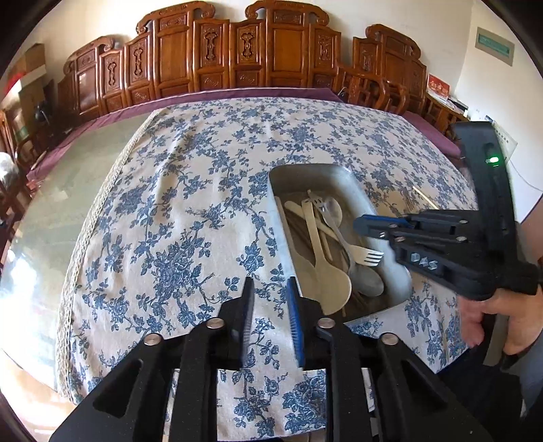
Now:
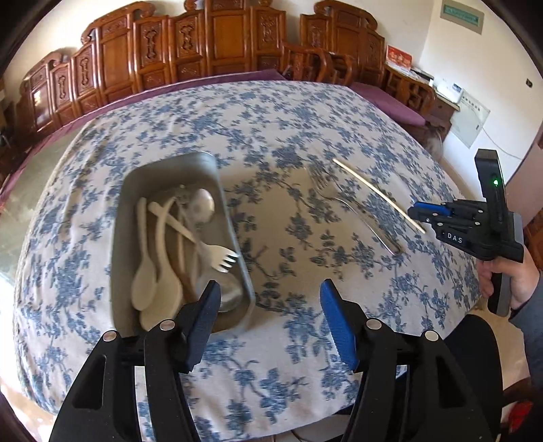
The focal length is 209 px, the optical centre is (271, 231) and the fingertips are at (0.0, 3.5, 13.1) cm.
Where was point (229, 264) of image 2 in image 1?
[375, 260]
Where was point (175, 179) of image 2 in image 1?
[305, 184]
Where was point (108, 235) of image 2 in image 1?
[234, 225]
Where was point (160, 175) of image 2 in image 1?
[294, 177]
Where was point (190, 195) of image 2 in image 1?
[323, 200]
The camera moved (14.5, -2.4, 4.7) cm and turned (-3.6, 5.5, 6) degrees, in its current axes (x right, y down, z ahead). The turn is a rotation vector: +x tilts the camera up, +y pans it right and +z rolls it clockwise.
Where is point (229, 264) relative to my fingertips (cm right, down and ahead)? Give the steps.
In image 1: (375, 260)
Lens distortion: too large to triangulate
Estimated depth ≈ 20.2 cm
Right of the camera = (x − centre x) × depth ÷ focal length = (229 − 271) × 20.2 ÷ 209 = -4.1 cm
Down from the camera = (y − centre y) × depth ÷ focal length = (264 − 231) × 20.2 ÷ 209 = 3.2 cm
From the fingertips = (right, down, depth) − fingertips = (-4.1, 3.2, 20.2) − (0.0, 3.5, 13.1) = (-4.1, -0.3, 7.1) cm
Between the fingers? no
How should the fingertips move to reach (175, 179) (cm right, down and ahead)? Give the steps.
In image 1: (305, 184)
Lens distortion: too large to triangulate
Estimated depth ≈ 25.6 cm
Right of the camera ≈ -12.9 cm
Down from the camera ≈ -7.0 cm
From the fingertips = (right, down, depth) − fingertips = (-12.9, -7.0, 25.6) − (0.0, 3.5, 13.1) = (-12.9, -10.5, 12.5) cm
Between the fingers? no
